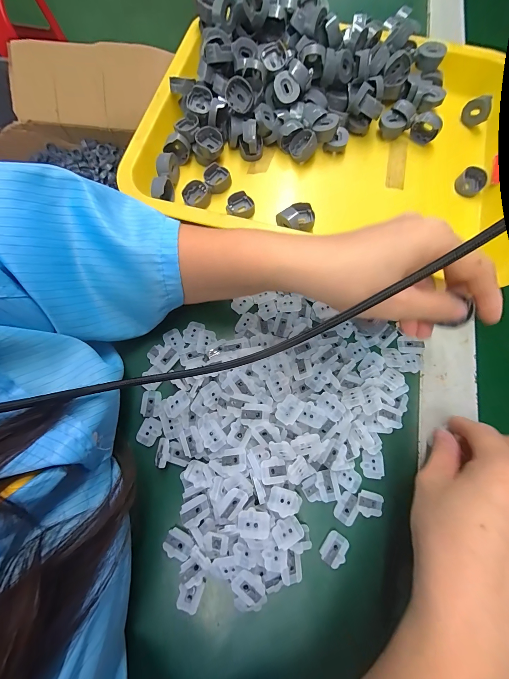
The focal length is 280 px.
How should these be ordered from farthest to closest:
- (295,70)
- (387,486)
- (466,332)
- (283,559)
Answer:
(295,70)
(466,332)
(387,486)
(283,559)

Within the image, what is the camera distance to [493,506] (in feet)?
0.461

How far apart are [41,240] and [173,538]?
0.748 ft

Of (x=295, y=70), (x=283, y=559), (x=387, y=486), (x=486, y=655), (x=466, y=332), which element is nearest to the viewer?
(x=486, y=655)

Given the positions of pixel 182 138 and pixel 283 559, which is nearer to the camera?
pixel 283 559

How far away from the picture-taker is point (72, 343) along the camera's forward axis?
0.195m

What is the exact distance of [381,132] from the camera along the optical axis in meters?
0.311

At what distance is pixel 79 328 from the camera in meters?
0.199

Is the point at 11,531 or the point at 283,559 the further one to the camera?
the point at 283,559

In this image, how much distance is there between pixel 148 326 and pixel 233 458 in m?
0.127

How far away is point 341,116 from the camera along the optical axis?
297 mm

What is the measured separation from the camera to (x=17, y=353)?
0.166 meters

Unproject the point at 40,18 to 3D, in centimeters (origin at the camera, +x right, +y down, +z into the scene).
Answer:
(-111.9, -168.0, 144.2)

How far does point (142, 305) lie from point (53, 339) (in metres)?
0.061

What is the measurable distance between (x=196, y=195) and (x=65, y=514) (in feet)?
0.961

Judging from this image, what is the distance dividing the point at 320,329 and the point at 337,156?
0.800 feet

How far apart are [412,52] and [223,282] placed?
0.350m

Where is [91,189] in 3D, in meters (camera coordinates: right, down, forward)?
(-0.109, -0.100, 0.184)

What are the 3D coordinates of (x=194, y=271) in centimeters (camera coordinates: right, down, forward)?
(-4.2, -4.8, 19.3)

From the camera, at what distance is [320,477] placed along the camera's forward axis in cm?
21.5

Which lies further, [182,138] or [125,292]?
[182,138]

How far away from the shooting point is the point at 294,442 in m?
0.199

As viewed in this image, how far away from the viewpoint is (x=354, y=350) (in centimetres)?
24.6
